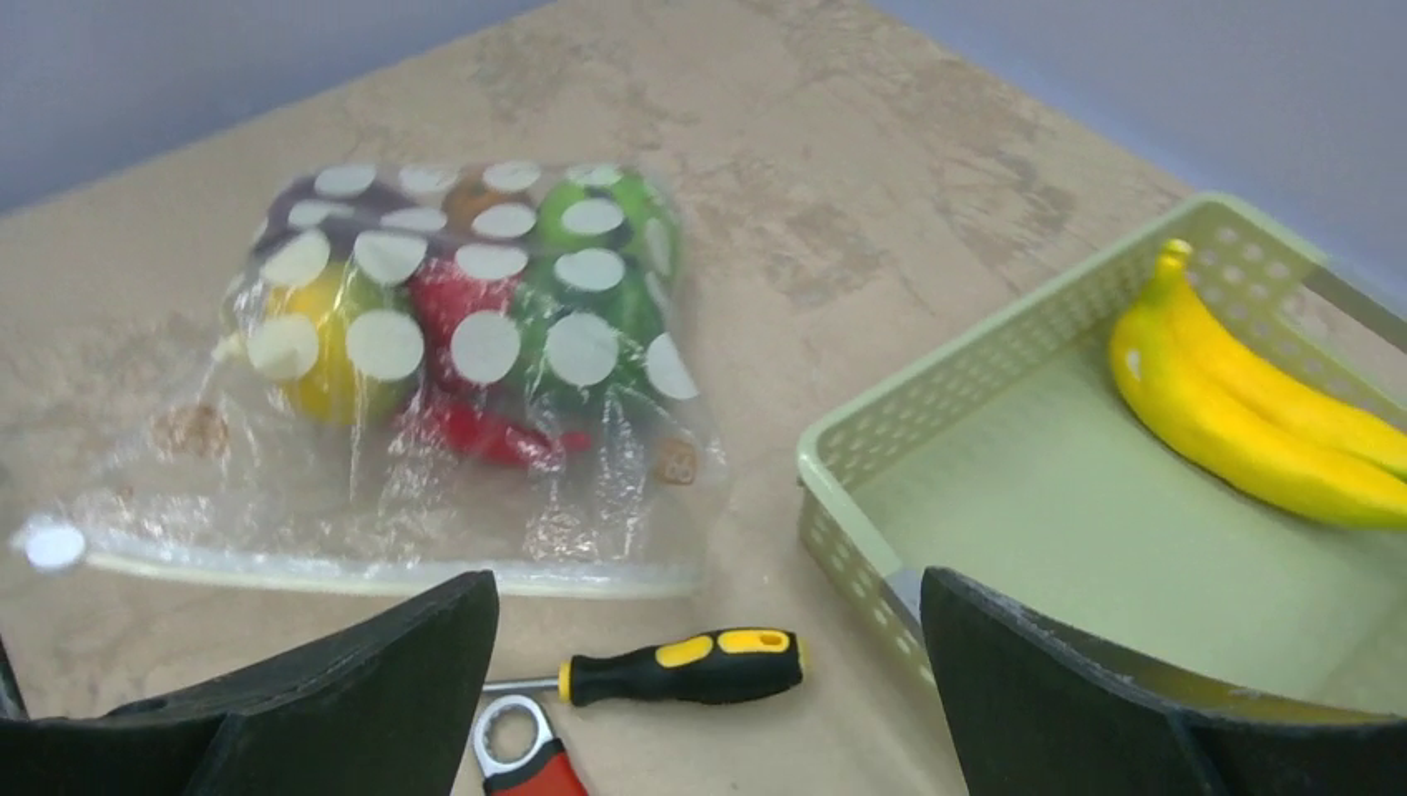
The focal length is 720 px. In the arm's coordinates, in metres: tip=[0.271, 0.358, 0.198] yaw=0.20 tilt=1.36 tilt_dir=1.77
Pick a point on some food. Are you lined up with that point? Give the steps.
Food: at (1291, 471)
Spot straight below the gripper: (695, 754)
Error right in the image ~ 0.285 m
Error up in the image ~ 0.114 m
Image right, in the arm's axes = (cos(yaw), sin(yaw)) = (cos(0.20), sin(0.20)) = (0.980, 0.199)
Image up, in the arm's axes = (-sin(yaw), cos(yaw)) = (-0.199, 0.980)
Move = error right * image right + error up * image up = 0.285 * (0.980, 0.199) + 0.114 * (-0.199, 0.980) = (0.257, 0.168) m
New position = tip + move = (0.271, 0.358) + (0.257, 0.168) = (0.528, 0.526) m
Distance to move = sqrt(0.257**2 + 0.168**2) = 0.307 m
Lined up (within 0.02 m)? 0.307 >= 0.02, so no
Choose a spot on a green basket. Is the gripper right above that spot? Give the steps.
Green basket: at (984, 471)
Spot straight below the gripper: (695, 754)
Error right in the image ~ 0.148 m
Error up in the image ~ 0.130 m
Image right, in the arm's axes = (cos(yaw), sin(yaw)) = (cos(0.20), sin(0.20)) = (0.980, 0.199)
Image up, in the arm's axes = (-sin(yaw), cos(yaw)) = (-0.199, 0.980)
Move = error right * image right + error up * image up = 0.148 * (0.980, 0.199) + 0.130 * (-0.199, 0.980) = (0.119, 0.157) m
New position = tip + move = (0.271, 0.358) + (0.119, 0.157) = (0.390, 0.515) m
Distance to move = sqrt(0.119**2 + 0.157**2) = 0.197 m
Lined up (within 0.02 m)? 0.197 >= 0.02, so no
